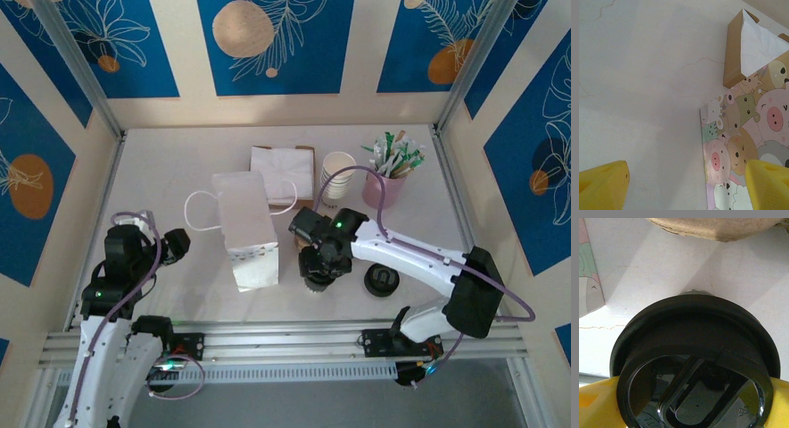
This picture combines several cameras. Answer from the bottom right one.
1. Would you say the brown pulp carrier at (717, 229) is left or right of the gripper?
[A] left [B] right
[B]
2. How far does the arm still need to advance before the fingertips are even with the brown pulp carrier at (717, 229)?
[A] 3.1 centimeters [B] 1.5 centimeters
[A]
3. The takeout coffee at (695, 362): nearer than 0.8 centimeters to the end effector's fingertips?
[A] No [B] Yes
[A]
